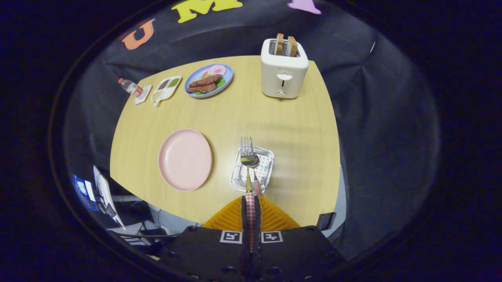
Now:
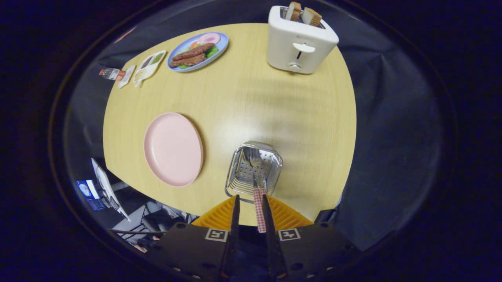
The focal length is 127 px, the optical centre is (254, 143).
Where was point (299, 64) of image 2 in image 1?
[284, 90]
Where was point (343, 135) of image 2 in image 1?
[328, 145]
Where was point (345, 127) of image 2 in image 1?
[328, 138]
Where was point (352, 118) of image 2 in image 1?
[334, 130]
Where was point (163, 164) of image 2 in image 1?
[174, 172]
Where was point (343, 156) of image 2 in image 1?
[331, 163]
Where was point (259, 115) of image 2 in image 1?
[257, 133]
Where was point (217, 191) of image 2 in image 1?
[222, 195]
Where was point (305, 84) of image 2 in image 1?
[291, 108]
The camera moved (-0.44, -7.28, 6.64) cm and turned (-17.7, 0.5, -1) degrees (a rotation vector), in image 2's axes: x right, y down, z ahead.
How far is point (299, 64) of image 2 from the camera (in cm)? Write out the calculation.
In image 1: (284, 90)
Lens distortion: too large to triangulate
Depth ≈ 20.2 cm
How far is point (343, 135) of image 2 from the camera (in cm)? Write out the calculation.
In image 1: (328, 145)
Lens distortion: too large to triangulate
Depth ≈ 27.1 cm
